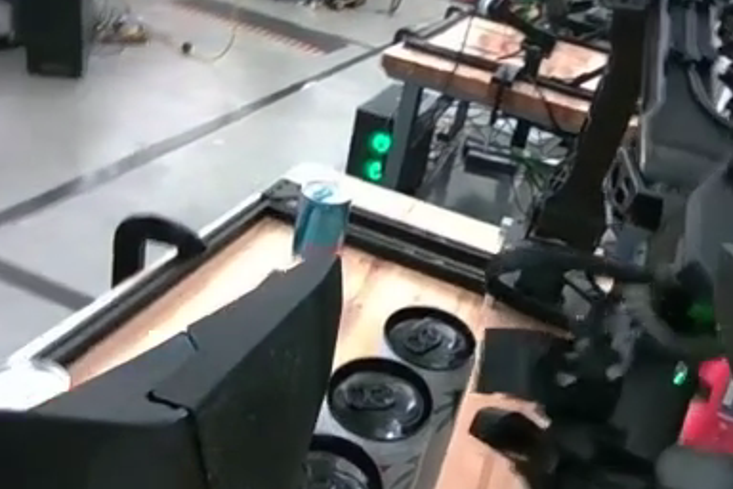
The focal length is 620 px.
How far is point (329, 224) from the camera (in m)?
0.624
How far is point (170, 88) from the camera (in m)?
3.527
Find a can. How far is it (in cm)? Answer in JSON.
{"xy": [325, 205], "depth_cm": 61.5}
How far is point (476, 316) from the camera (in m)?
0.725
